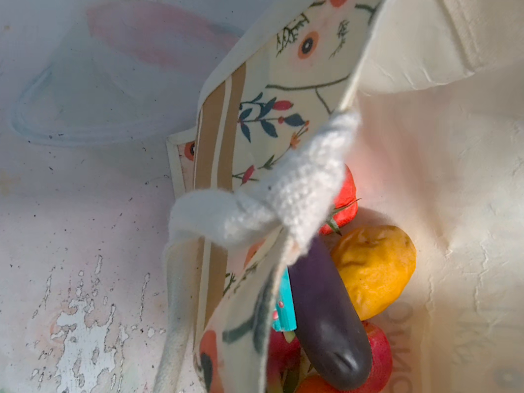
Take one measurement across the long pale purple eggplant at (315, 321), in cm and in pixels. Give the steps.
Actual size ≈ 4.4 cm
Endpoints: (296, 331), (352, 305)
Size in pixels = sqrt((352 - 296)^2 + (331 - 305)^2) = 62 px
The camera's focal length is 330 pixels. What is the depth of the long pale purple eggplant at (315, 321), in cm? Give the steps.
Distance from the camera = focal length * actual size / size in pixels = 330 * 4.4 / 62 = 23.4 cm
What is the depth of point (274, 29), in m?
0.14
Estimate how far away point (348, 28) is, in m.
0.10
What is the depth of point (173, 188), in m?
0.35
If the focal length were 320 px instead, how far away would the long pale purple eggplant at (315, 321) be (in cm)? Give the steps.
Distance from the camera = focal length * actual size / size in pixels = 320 * 4.4 / 62 = 22.7 cm
